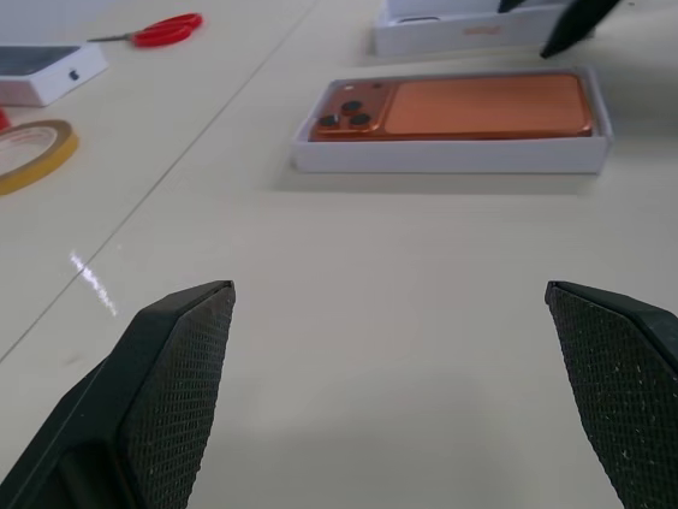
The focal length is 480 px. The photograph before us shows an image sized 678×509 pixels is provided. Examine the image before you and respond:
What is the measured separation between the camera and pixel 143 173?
32.6cm

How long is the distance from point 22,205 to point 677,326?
37.5 cm

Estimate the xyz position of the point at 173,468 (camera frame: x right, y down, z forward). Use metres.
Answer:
(-0.024, 0.032, 0.070)

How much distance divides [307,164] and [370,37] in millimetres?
221

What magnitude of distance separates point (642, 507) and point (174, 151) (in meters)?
0.339

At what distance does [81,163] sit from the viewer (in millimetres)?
357

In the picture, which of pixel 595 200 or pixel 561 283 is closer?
pixel 561 283

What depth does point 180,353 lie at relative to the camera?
74mm

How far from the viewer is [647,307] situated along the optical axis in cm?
7.6

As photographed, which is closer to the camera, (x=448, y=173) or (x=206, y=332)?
(x=206, y=332)

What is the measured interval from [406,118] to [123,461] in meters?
0.253

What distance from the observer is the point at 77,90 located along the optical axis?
1.572 ft

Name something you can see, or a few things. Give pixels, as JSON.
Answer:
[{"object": "phone", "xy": [477, 107]}]

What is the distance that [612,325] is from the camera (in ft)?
0.254

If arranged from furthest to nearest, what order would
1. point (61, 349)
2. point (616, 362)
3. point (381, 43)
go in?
point (381, 43), point (61, 349), point (616, 362)

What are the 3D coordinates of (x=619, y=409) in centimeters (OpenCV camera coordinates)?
(4.5, 2.5, 7.5)

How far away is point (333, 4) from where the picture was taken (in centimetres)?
54.5

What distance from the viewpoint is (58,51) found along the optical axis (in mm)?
499
